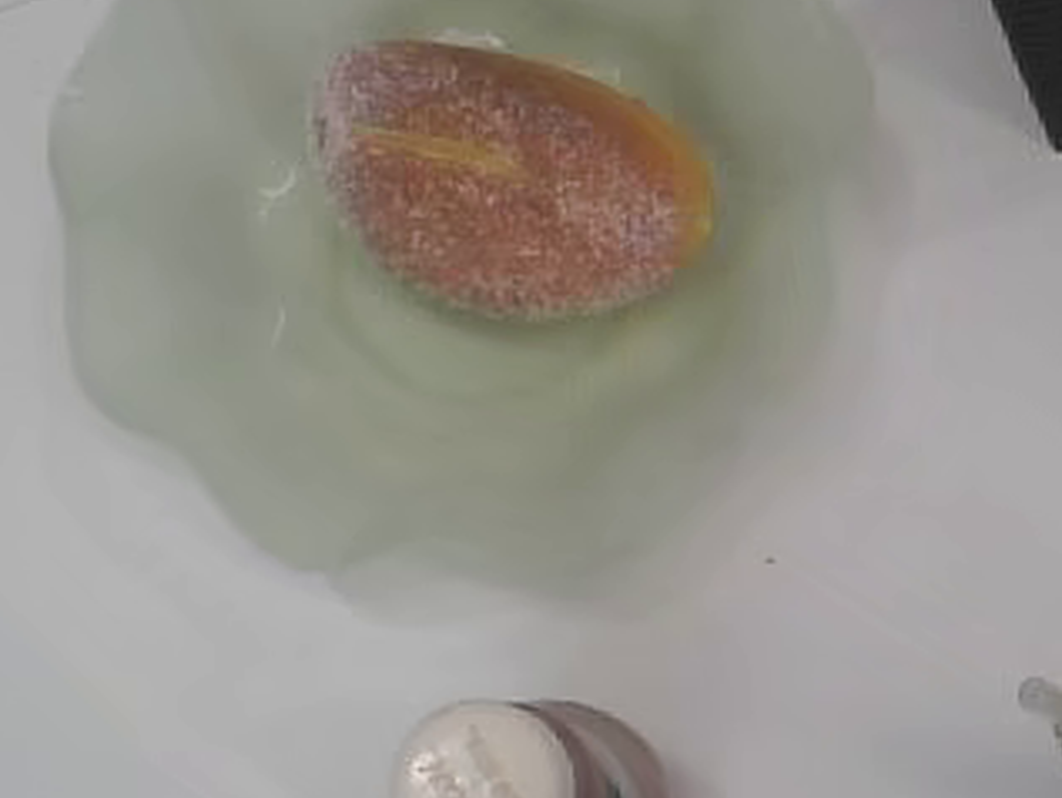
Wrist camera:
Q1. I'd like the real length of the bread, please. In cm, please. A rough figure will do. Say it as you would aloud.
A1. Eleven centimetres

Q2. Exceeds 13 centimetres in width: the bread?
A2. No

